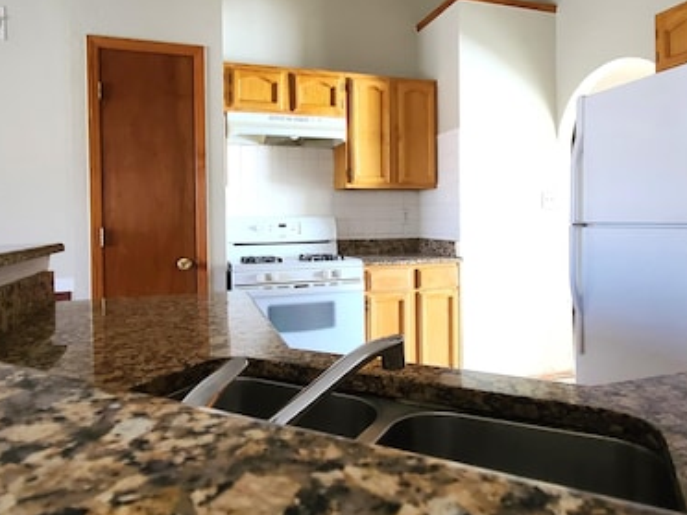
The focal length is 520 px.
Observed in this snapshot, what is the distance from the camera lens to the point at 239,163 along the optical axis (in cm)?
356

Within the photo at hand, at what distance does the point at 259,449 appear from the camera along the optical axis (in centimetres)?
29

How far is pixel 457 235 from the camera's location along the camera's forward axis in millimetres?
3449

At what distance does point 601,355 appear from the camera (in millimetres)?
2066

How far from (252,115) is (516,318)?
2.22 m

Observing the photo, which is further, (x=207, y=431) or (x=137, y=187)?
(x=137, y=187)

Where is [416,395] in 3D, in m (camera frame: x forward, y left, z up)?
(0.86, -0.12, -0.23)

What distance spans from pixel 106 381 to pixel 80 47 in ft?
7.85

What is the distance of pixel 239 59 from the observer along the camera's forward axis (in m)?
3.56

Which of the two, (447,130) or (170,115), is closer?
(170,115)

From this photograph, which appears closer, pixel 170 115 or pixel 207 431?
pixel 207 431

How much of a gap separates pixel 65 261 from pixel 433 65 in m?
2.81

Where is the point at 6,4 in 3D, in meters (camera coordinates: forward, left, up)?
(3.12, 2.04, 1.54)

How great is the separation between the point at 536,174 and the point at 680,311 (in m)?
2.00

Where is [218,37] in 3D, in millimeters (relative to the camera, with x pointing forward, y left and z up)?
(2882, 700, 1248)

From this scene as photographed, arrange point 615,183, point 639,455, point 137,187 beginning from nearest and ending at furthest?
point 639,455 → point 615,183 → point 137,187

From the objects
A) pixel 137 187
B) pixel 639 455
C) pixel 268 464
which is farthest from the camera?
pixel 137 187

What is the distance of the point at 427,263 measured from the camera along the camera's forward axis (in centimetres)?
334

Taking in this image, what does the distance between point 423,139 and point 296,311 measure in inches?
61.0

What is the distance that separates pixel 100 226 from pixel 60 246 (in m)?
1.09

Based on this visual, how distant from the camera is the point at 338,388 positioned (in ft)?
3.09

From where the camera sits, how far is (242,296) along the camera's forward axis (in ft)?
5.55

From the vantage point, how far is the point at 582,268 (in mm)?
2159
